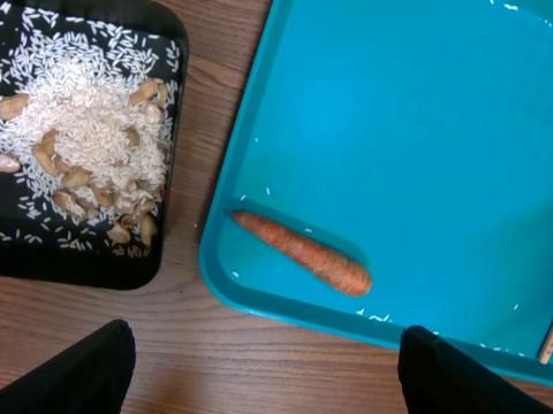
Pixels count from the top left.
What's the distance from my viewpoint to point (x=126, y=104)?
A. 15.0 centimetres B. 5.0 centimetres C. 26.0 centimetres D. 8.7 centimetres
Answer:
C
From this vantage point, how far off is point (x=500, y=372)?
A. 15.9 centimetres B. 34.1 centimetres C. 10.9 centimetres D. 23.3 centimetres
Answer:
B
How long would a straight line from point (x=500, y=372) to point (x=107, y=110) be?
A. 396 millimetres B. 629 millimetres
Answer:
A
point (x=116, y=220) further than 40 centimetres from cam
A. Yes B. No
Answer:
B
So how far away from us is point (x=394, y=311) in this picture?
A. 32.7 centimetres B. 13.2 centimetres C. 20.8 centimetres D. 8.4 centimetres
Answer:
A
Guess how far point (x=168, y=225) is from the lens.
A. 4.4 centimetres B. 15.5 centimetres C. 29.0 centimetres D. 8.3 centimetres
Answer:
C
